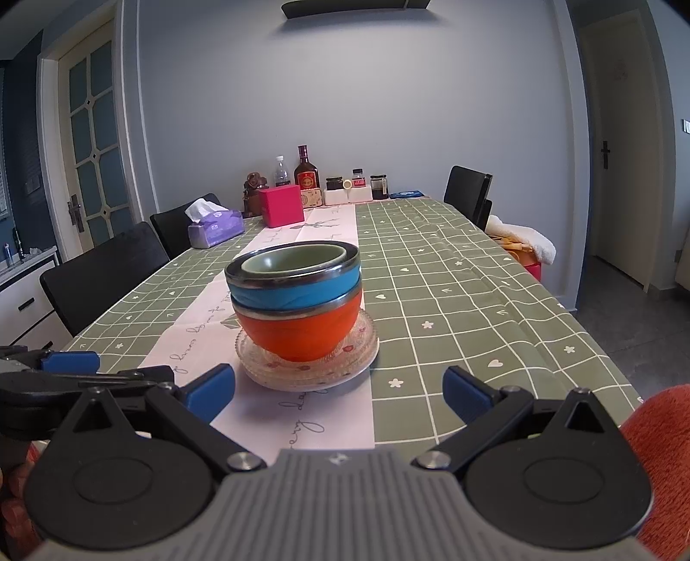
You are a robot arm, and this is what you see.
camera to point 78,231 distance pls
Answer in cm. Depth: 162.1 cm.
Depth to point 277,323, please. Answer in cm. It's 26.7 cm away.
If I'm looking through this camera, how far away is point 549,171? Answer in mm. Approximately 1226 mm.
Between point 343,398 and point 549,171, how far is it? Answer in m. The distance is about 1.521 m.
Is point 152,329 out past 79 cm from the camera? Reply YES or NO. NO.
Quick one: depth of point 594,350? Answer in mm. Somewhere near 267 mm.
